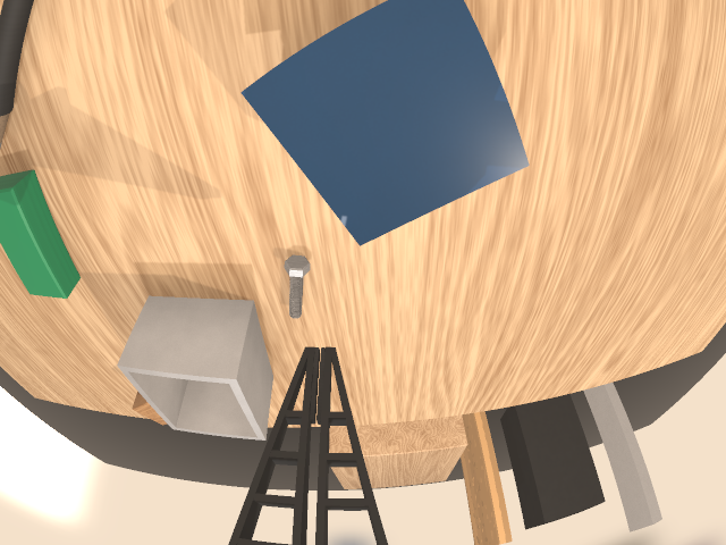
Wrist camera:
[request] Relative to my fingertips, how far to the side is the spot at pixel 484,341?
[reply] 0.114 m right
[request] Relative to my fingertips, how far to the side is the block at pixel 393,114?
[reply] 0.025 m right
[request] Relative to my fingertips, how far to the side is the block at pixel 34,237?
[reply] 0.184 m left
[request] Relative to my fingertips, how far to the side is the bin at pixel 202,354?
[reply] 0.075 m left
[request] Relative to my fingertips, how far to the side is the spot at pixel 90,277?
[reply] 0.180 m left
[request] Relative to my fingertips, how far to the side is the bolt?
[reply] 0.018 m left
[request] how much further forward from the fingertips to the bin
[reply] ~0.024 m
